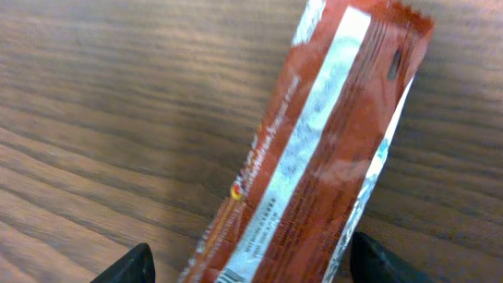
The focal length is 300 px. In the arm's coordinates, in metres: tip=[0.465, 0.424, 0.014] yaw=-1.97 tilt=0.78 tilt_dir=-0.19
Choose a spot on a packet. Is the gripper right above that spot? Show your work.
Packet: pixel (256, 278)
Where the gripper would land: (243, 266)
Error right in the image ≈ 0.007 m
Error up in the image ≈ -0.003 m
Image right, in the arm's axes = (cos(yaw), sin(yaw)) = (cos(-1.97), sin(-1.97)) = (-0.389, -0.921)
Image up, in the arm's axes = (-sin(yaw), cos(yaw)) = (0.921, -0.389)
Move = error right × image right + error up × image up = 0.007 × (-0.389, -0.921) + (-0.003) × (0.921, -0.389) = (-0.005, -0.005) m
Goal = tip + move = (0.465, 0.424) + (-0.005, -0.005) = (0.460, 0.419) m
Distance to move = √((-0.005)² + (-0.005)²) = 0.007 m
Lined up (within 0.02 m)? 0.007 < 0.02, so yes
